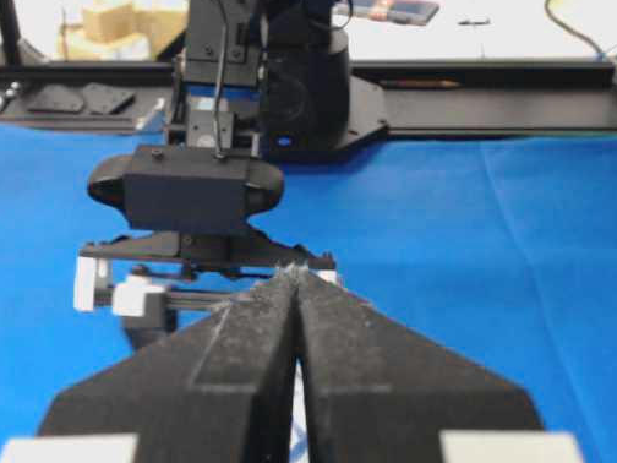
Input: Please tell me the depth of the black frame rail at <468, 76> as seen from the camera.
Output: approximately 922 millimeters
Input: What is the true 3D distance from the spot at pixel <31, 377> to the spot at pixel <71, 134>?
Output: approximately 360 millimeters
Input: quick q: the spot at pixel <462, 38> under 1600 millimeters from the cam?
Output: yes
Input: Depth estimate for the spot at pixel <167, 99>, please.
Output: approximately 891 millimeters
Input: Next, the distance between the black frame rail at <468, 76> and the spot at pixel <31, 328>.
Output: approximately 573 millimeters
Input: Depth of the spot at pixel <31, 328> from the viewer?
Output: approximately 578 millimeters
